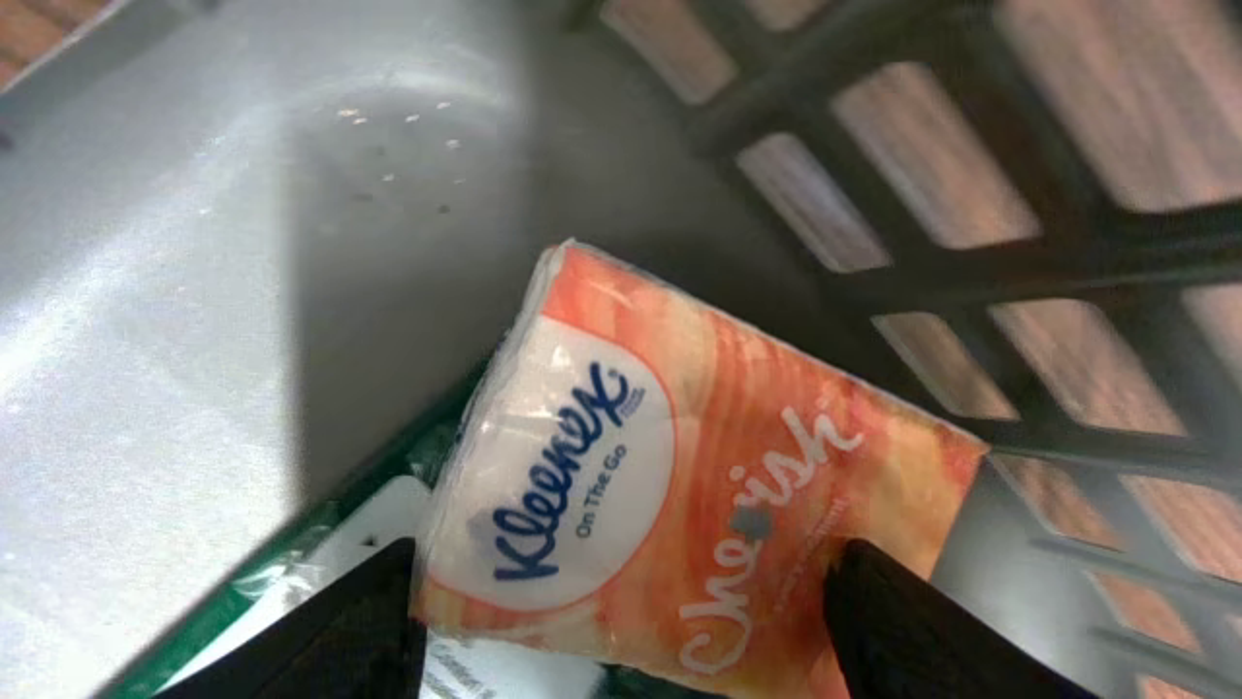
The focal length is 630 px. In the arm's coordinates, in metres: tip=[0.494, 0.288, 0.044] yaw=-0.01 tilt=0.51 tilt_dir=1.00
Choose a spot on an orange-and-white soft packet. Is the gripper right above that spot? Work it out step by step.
Orange-and-white soft packet: at (680, 457)
Where the gripper would land: (620, 573)
Offset right in the picture: about 0.006 m
Offset up in the picture: about 0.020 m
Picture right, in the arm's axes = (cos(yaw), sin(yaw)) = (cos(-0.01), sin(-0.01)) = (1.000, -0.010)
Picture up, in the arm's axes = (-sin(yaw), cos(yaw)) = (0.010, 1.000)
Move = offset right * picture right + offset up * picture up = 0.006 * (1.000, -0.010) + 0.020 * (0.010, 1.000) = (0.006, 0.020) m
Goal = tip + move = (0.494, 0.288) + (0.006, 0.020) = (0.500, 0.308) m
Distance to move = sqrt(0.006^2 + 0.020^2) = 0.021 m
Lined up (within 0.02 m)? 0.021 >= 0.02, so no
